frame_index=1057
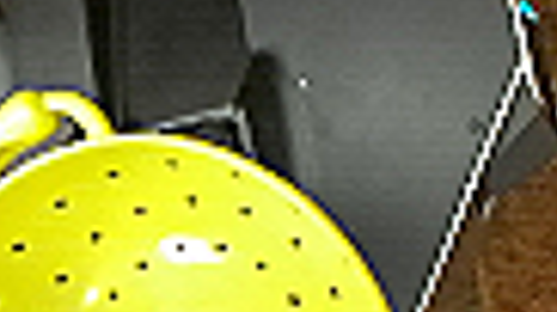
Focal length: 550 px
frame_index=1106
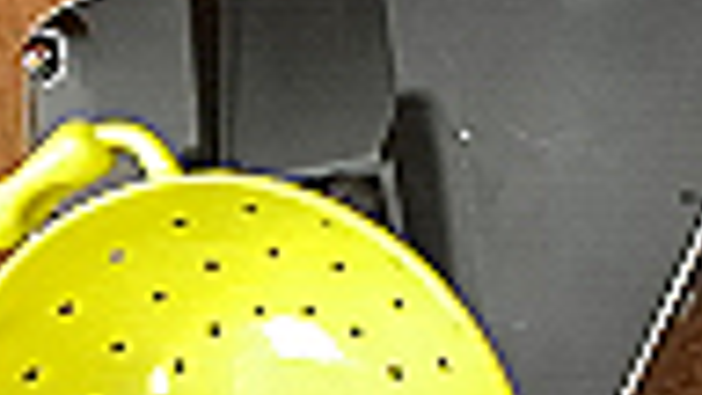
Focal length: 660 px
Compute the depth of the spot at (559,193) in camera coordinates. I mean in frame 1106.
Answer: 0.392 meters
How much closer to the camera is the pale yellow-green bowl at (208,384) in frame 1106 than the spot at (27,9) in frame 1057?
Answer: 0.476 meters
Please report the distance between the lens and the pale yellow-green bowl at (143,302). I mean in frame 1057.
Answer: 0.153 meters
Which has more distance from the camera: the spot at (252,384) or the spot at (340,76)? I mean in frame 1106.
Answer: the spot at (340,76)
